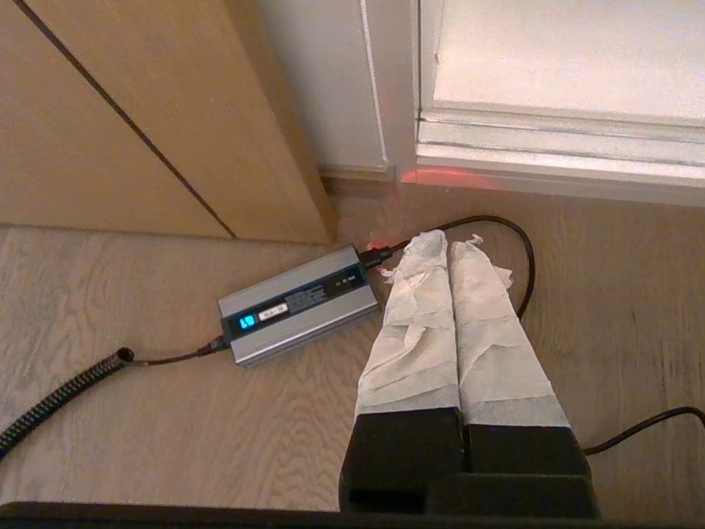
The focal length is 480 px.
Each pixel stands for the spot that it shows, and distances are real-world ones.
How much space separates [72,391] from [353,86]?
60.5 cm

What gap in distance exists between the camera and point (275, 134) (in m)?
0.505

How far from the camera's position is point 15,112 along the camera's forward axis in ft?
1.731

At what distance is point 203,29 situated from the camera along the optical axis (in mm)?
382

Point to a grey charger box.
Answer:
[297,305]

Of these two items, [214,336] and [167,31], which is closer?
[167,31]

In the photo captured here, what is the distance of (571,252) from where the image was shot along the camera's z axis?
74.0 centimetres

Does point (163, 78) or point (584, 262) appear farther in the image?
point (584, 262)

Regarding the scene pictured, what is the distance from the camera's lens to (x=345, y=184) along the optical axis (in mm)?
811

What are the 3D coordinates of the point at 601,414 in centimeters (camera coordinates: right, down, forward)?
(35.8, 21.5, 65.0)

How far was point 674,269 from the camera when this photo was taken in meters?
0.709

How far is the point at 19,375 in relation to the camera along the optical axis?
794mm

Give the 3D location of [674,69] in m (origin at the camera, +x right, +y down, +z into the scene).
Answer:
(0.529, -0.322, 0.739)

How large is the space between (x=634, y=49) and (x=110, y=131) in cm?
79.5

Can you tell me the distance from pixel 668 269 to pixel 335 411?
0.565 meters

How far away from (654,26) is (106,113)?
846 millimetres

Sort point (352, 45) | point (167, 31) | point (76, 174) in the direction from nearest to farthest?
point (167, 31) < point (352, 45) < point (76, 174)

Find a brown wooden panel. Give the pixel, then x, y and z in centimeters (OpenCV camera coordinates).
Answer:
[106, 113], at (-24.8, -15.3, 50.8)

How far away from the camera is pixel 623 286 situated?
0.709 m
